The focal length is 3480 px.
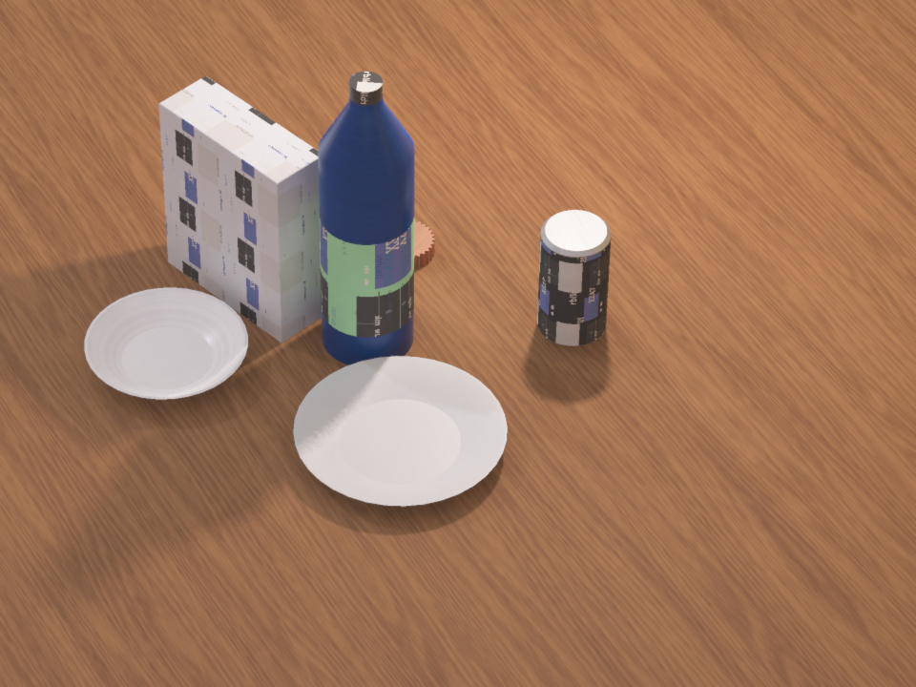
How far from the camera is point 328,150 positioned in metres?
3.145

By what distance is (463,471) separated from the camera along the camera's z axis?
317.7 centimetres

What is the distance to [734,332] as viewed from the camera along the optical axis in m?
3.335

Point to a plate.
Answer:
[166,343]

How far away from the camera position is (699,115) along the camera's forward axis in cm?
357.3

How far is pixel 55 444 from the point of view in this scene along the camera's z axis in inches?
126.47

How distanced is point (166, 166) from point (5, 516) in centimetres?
38.7

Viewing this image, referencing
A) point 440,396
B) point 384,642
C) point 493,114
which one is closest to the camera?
point 384,642

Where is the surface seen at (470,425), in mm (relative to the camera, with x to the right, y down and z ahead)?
(12, 76, 3225)

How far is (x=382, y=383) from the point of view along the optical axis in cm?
326.2

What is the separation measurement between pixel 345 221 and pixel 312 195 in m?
0.070

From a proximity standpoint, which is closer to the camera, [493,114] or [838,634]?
[838,634]

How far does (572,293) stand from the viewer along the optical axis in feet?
10.712

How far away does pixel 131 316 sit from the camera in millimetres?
3321

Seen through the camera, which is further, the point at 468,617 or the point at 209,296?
the point at 209,296

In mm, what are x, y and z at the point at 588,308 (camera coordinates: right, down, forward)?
(123, -33, 3282)

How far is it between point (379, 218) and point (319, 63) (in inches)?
19.69

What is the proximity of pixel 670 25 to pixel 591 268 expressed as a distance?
0.520 metres
